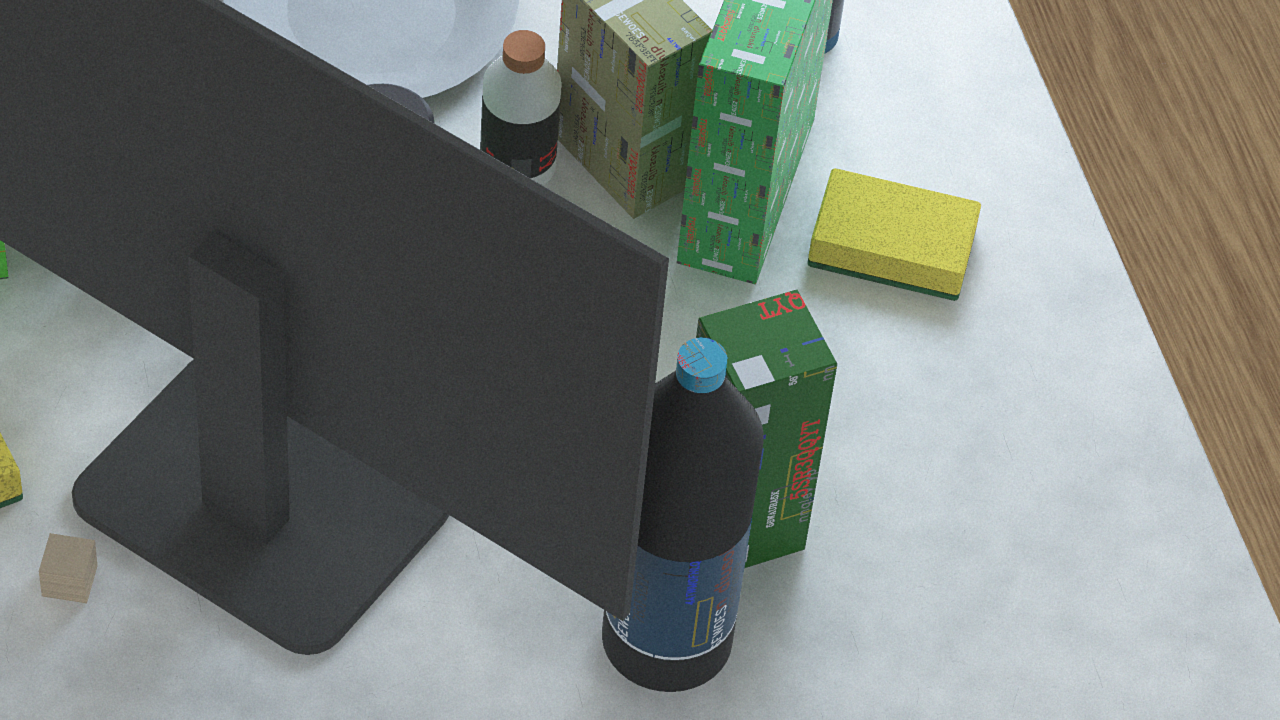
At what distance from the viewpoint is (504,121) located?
8.609ft

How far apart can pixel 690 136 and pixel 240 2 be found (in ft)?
1.208

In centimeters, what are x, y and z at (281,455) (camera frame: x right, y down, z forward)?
(-23.6, 6.3, 241.7)

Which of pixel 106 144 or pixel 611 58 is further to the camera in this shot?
pixel 611 58

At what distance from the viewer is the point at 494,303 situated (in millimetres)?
2154

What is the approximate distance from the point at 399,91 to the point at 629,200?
0.633 ft

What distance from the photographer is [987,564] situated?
251.3 centimetres

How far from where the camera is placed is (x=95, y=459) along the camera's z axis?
250.8 centimetres

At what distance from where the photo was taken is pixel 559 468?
2.236m

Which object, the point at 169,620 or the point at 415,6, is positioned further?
the point at 415,6

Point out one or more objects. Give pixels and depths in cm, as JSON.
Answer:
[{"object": "bottle", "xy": [522, 107], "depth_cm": 261.1}, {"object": "sponge", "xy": [894, 234], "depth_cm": 264.2}]

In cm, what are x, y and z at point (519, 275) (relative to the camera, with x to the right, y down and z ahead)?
(-6.9, -4.9, 211.8)

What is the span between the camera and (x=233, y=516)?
247.6 cm

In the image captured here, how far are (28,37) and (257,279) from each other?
0.673 ft

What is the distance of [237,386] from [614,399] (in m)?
0.316

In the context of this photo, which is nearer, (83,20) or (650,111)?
(83,20)

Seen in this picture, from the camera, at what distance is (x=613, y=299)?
207.8cm

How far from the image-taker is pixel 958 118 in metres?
2.754
